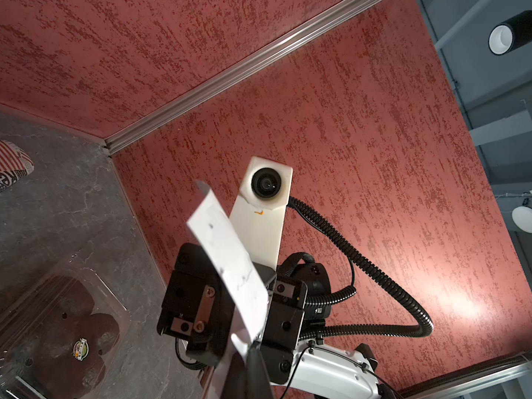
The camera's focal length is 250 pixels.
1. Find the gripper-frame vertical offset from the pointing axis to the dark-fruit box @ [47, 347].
down by 16.7 cm
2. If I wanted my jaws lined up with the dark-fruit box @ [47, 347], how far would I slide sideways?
left by 23.3 cm
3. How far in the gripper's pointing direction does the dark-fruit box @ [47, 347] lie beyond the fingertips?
13.6 cm
